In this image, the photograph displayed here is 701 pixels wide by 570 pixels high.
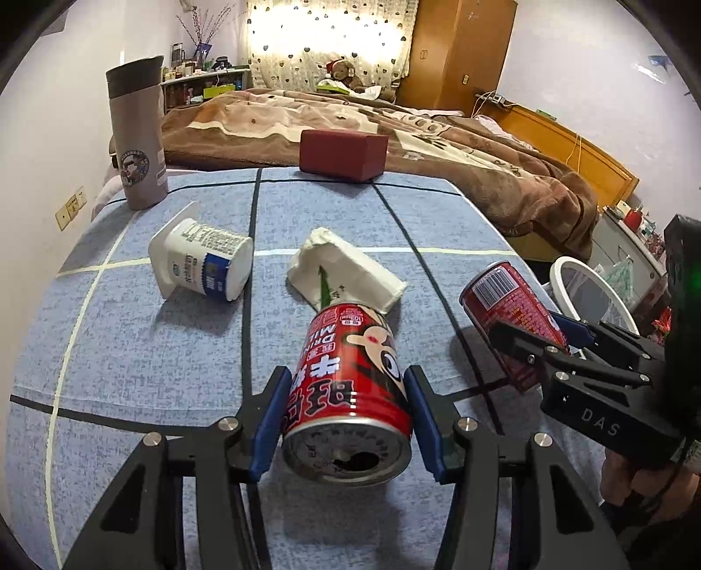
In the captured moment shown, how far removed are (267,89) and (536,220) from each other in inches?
61.41

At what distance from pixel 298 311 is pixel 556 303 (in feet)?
1.055

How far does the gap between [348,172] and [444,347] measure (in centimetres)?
25.5

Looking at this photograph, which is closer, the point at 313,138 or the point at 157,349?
the point at 157,349

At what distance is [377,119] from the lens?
918 millimetres

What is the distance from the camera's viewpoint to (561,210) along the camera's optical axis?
0.699 meters

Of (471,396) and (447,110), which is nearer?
(471,396)

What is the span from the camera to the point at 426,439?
0.268 feet

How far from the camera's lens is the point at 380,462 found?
8.9 centimetres

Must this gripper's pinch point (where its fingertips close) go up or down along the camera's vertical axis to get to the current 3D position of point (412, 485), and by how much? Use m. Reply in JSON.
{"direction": "down", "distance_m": 0.068}

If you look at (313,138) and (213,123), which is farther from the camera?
(213,123)

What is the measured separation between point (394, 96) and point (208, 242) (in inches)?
107.32

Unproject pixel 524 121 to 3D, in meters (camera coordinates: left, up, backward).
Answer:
(-1.224, 1.248, -1.238)

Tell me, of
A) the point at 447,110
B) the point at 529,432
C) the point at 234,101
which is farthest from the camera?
the point at 447,110

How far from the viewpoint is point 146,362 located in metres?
0.143

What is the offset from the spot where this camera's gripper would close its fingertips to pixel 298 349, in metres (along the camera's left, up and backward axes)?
(0.031, 0.004, -0.043)

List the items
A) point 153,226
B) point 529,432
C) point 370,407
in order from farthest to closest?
point 153,226 → point 529,432 → point 370,407

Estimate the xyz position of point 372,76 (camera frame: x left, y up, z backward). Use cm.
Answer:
(-23.9, 211.6, -185.9)

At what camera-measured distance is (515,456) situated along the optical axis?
62 millimetres

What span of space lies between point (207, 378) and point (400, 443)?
0.123m

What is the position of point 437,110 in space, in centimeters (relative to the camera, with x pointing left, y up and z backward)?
(-70.2, 148.0, -160.2)

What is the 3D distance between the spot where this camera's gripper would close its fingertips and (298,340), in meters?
0.058

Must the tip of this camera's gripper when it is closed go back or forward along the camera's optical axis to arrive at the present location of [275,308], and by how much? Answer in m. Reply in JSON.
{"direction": "forward", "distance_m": 0.062}

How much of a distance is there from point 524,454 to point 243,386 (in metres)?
0.148

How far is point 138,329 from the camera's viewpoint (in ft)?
0.515

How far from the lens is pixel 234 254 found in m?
0.162

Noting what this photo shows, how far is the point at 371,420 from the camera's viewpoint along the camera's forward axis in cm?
8.2
